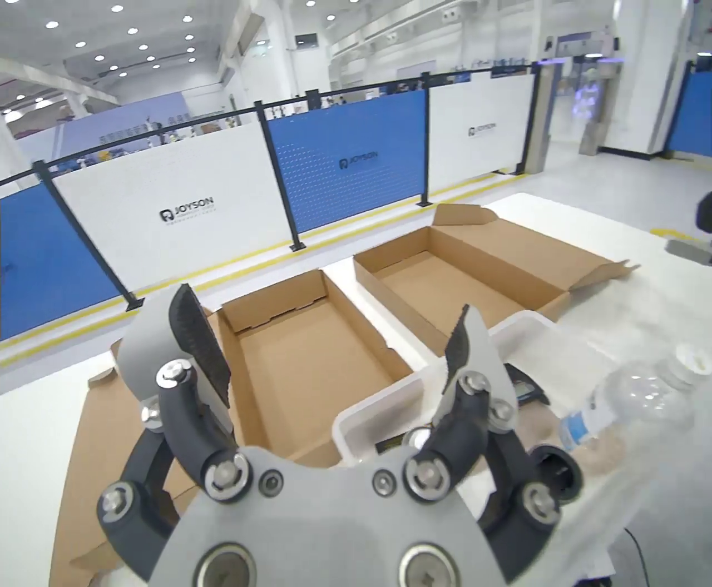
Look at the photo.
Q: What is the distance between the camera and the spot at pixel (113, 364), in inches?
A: 20.0 in
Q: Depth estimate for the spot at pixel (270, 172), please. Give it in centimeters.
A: 213.1 cm
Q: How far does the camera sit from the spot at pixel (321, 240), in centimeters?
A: 261.1 cm
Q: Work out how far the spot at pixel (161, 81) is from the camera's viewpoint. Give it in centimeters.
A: 305.7 cm
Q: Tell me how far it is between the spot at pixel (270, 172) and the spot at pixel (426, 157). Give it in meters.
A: 1.627 m
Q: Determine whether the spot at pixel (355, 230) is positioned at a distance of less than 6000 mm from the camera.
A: Yes
